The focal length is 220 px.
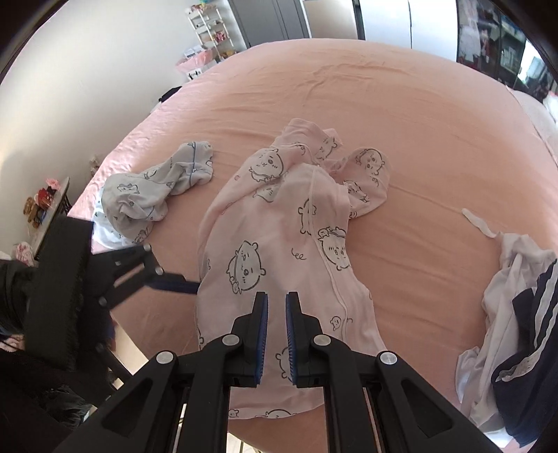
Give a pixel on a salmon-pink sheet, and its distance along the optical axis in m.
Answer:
(400, 115), 0.310 m

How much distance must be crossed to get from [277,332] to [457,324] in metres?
0.185

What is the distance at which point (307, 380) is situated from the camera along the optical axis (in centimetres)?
6.4

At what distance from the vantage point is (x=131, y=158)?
50.1 centimetres

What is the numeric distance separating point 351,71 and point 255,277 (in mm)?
629

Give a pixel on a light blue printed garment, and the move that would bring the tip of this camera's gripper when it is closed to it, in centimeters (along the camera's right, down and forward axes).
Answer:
(157, 187), offset (-19.8, -12.9, 17.7)

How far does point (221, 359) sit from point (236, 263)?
0.307 ft

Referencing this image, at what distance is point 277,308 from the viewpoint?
5.51 inches

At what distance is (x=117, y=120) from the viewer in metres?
1.359

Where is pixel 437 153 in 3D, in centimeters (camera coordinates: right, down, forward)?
(25.0, -14.2, 25.2)

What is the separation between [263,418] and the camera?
16.3 centimetres

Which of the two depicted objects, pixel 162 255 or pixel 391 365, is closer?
pixel 391 365

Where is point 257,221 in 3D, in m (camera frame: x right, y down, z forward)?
(-0.015, -0.016, 0.158)

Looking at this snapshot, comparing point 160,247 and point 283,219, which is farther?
point 160,247

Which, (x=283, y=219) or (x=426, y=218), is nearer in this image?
(x=283, y=219)

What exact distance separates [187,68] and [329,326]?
252.8 centimetres

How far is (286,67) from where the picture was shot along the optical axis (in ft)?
1.779

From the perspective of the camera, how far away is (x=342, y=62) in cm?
48.9

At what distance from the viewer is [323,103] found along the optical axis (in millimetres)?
370

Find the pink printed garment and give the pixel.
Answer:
(289, 244)
